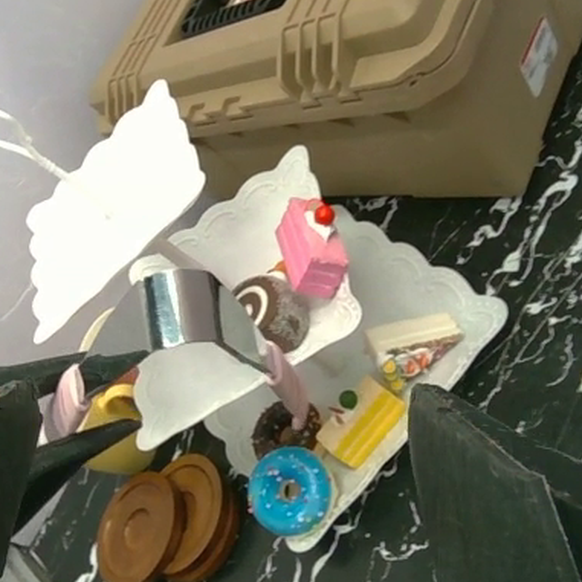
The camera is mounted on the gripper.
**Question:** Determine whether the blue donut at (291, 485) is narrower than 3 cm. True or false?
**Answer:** false

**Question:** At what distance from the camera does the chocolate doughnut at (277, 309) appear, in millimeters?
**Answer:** 428 mm

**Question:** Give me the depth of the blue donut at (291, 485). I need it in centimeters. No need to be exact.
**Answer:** 52 cm

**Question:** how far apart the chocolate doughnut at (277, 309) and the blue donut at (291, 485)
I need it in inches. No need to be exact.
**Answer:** 7 in

